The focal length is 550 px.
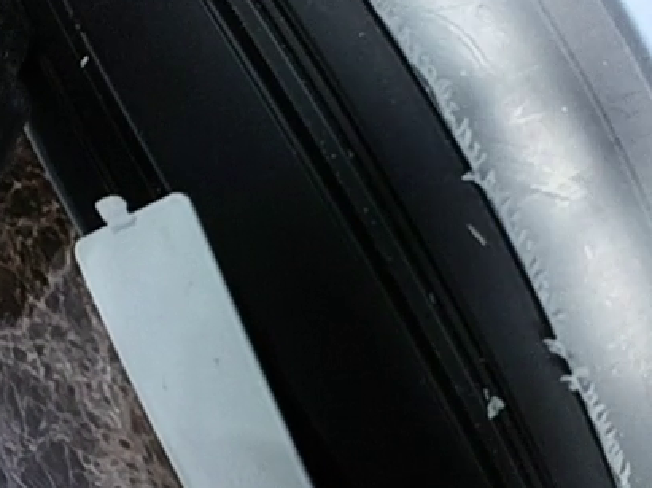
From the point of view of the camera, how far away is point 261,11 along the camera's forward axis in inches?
2.92

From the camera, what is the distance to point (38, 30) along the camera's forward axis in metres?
0.08

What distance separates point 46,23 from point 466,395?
93mm

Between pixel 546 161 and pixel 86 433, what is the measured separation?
0.09 m

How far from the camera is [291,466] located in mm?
83

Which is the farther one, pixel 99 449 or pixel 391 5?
pixel 99 449

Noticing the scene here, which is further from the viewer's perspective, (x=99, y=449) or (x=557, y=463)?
(x=99, y=449)

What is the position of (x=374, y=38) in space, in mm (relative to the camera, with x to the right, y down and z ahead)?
(7, -28, 71)

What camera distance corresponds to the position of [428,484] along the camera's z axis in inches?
3.20

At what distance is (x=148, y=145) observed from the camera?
0.267ft

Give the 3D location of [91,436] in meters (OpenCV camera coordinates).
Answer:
(-0.046, 0.037, 0.095)

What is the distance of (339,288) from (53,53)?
0.06m

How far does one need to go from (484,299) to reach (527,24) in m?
0.04

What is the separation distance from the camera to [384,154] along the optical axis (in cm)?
7.4

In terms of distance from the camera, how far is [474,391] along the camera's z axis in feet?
0.26

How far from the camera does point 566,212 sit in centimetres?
6.7

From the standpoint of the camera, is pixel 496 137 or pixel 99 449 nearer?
pixel 496 137

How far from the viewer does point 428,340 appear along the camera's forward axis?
0.256 ft

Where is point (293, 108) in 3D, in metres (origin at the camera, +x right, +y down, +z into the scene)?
(-0.005, -0.019, 0.076)

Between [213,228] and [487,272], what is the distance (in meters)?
0.04

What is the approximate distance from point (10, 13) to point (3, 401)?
0.08 meters
